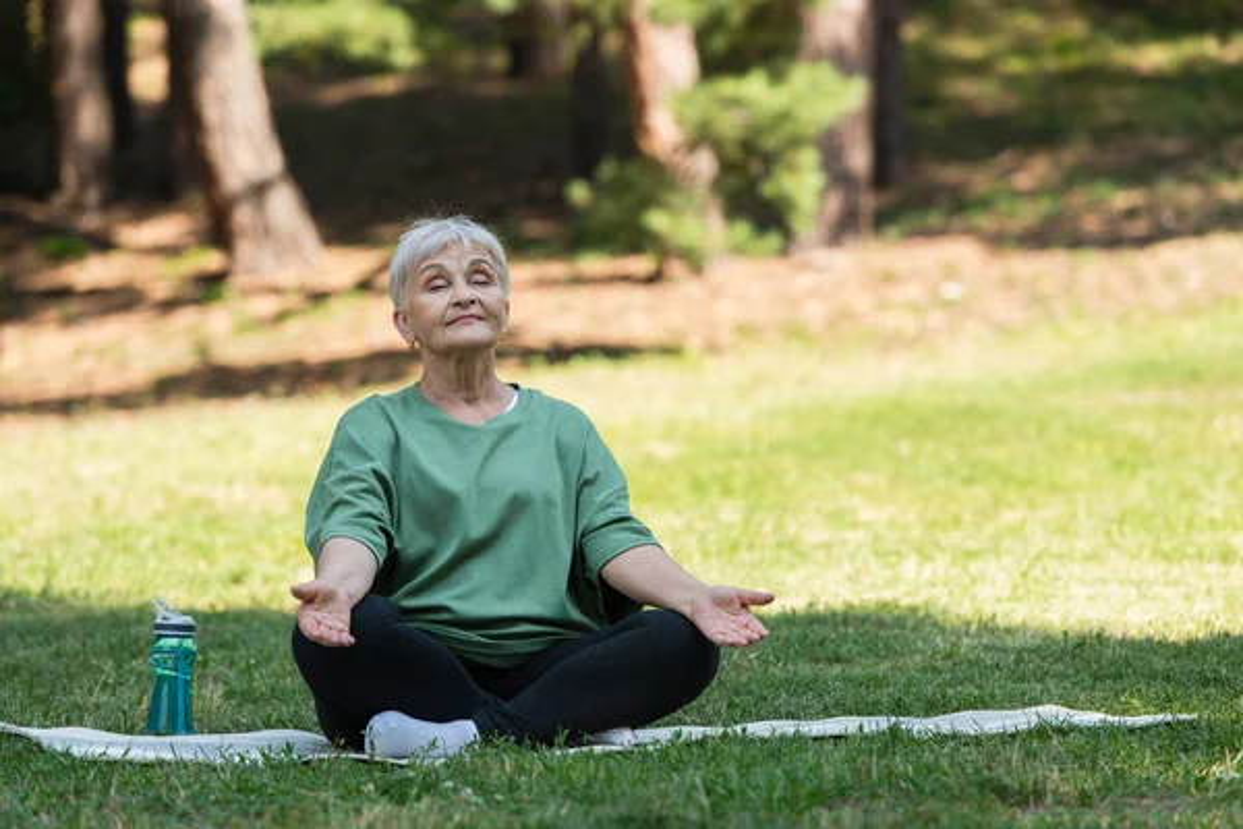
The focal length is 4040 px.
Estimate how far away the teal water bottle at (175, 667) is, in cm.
1077.3
